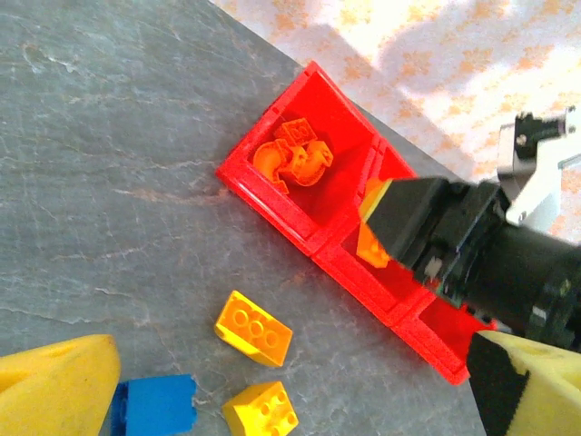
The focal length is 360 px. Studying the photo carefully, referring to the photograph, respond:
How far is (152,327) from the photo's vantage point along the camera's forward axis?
0.253m

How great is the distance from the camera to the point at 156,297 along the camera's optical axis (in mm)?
263

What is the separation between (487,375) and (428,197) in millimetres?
151

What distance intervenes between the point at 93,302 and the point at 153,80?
0.220 meters

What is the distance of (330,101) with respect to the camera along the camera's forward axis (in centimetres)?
41.3

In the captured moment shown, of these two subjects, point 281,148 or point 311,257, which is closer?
point 311,257

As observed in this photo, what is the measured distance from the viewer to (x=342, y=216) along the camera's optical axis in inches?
13.21

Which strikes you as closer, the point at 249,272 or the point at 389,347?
the point at 249,272

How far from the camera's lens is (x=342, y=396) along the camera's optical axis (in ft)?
1.097

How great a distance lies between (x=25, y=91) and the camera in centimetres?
26.4

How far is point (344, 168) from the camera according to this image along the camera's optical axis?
414mm

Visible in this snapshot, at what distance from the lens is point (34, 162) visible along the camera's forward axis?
24.8 cm

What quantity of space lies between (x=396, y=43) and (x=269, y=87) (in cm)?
23.2

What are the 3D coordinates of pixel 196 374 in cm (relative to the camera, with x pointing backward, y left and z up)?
(-25.9, 6.5, -11.4)

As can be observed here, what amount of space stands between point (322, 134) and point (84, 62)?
0.262 m

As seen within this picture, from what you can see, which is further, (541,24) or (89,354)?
(541,24)

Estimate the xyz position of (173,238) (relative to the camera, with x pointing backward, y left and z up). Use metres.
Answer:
(-0.292, 0.092, -0.016)

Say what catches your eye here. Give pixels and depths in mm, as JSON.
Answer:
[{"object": "blue brick", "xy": [154, 404], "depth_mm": 206}]
